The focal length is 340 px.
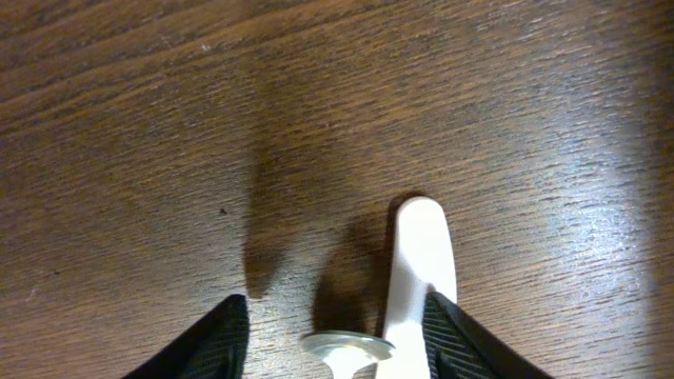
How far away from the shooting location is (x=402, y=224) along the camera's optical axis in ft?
0.293

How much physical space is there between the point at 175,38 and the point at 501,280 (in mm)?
104

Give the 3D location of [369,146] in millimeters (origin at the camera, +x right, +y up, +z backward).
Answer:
(8, 11, -84)

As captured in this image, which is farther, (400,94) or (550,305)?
(550,305)

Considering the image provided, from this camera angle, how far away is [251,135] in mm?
84

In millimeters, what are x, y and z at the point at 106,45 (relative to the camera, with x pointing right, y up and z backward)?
(-53, 33, -78)

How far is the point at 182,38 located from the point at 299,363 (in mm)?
102

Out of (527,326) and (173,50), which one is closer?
(173,50)

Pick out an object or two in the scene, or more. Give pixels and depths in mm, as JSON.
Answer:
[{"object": "small steel spoon bowl", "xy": [348, 347], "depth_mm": 93}, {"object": "white utensil handle", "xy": [424, 262], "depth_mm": 93}]

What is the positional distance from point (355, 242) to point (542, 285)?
0.181 feet

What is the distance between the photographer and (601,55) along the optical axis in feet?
0.239

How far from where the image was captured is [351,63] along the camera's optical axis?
76 millimetres

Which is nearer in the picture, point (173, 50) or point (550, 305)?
point (173, 50)

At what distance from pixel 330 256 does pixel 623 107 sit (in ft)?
0.260

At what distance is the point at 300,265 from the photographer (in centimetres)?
9.8

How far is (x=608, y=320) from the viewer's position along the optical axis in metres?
0.100

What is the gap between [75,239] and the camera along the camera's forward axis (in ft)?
0.326

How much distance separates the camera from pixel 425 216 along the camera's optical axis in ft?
0.290
